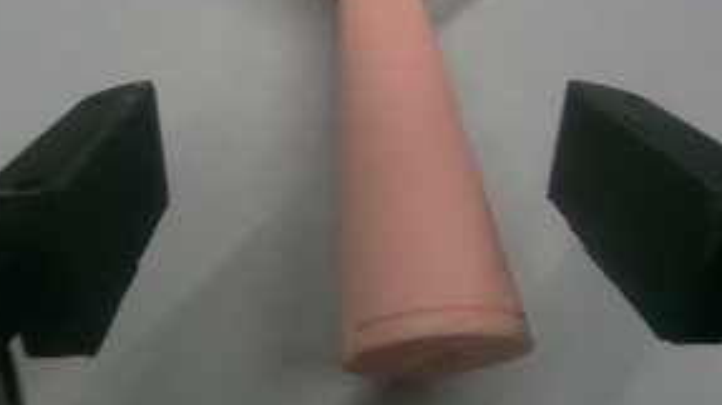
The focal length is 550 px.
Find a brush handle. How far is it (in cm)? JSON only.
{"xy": [433, 315], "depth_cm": 7.7}
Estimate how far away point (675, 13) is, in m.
0.165
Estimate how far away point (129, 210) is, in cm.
8.7
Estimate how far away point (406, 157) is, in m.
0.086
